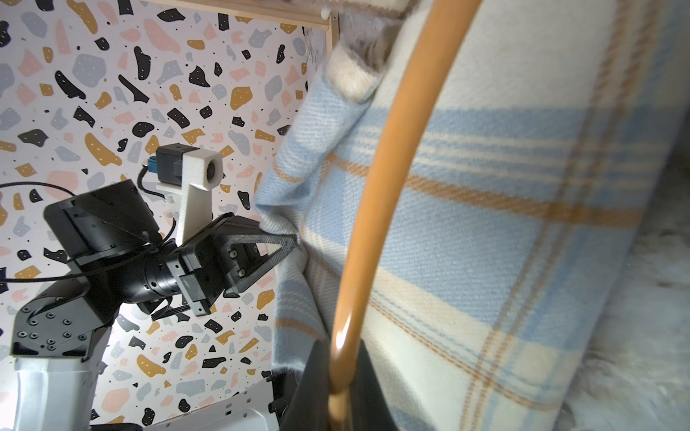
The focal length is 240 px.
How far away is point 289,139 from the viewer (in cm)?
19.3

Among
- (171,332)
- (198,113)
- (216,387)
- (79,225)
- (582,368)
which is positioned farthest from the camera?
(216,387)

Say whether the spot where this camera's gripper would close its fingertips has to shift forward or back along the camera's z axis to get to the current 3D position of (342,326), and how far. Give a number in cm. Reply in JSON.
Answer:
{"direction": "back", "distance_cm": 2.9}

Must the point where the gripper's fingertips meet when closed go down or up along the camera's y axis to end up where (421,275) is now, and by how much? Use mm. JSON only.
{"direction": "up", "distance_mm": 21}

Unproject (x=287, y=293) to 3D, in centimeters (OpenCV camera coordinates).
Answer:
(-4.5, 6.4, 20.8)

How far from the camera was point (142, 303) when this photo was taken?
26.2cm

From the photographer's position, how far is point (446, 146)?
100mm

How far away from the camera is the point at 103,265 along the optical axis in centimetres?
23.8

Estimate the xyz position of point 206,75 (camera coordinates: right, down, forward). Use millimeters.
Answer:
(-308, -298, 558)

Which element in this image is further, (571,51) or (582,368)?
(582,368)

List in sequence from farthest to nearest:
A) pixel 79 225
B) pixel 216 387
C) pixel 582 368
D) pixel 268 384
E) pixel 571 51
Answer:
pixel 216 387 > pixel 268 384 > pixel 79 225 > pixel 582 368 > pixel 571 51

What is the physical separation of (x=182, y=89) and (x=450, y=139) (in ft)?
2.123

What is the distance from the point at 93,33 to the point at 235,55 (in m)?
0.264

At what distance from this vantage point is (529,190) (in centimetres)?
8.6

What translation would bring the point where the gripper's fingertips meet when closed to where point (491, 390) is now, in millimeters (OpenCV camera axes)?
(72, 28, 20)

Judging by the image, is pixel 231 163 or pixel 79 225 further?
pixel 231 163

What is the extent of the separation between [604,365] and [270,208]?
23.7 centimetres

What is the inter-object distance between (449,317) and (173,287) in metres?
0.247

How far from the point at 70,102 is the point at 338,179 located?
2.163 feet

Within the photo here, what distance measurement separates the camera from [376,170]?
2.15 inches

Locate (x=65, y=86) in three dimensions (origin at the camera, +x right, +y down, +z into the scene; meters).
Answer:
(-0.554, -0.240, 0.486)

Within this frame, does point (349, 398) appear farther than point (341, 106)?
No

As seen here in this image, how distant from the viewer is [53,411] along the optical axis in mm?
254

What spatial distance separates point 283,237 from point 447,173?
176mm

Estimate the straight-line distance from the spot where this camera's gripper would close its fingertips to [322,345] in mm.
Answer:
15

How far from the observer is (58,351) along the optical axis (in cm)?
23.9

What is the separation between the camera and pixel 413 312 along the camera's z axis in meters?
0.136
